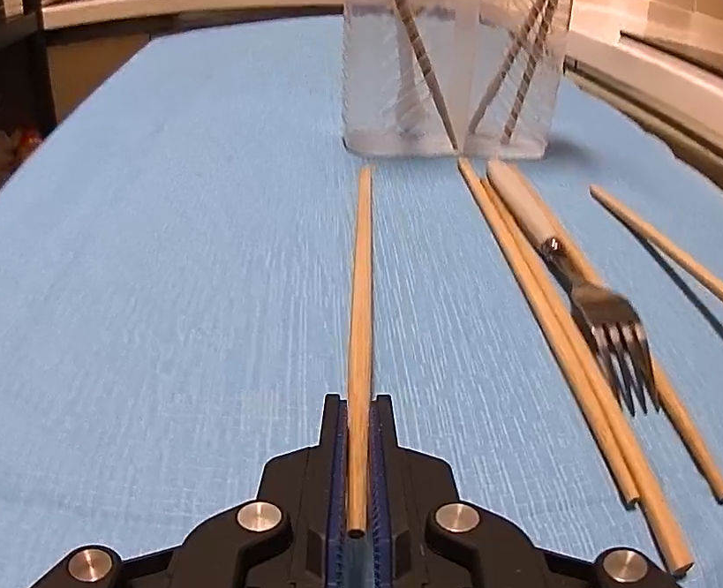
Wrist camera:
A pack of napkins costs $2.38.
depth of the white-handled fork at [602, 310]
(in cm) 19.1
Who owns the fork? The photo can't tell me who owns the fork.
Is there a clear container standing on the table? Yes, a clear container stands at the far end of the blue surface.
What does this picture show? A black gripper holds a wooden stick over a blue surface, with more sticks and a fork lying to the right and a clear container holding sticks behind them.
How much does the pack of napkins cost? It costs $2.38.
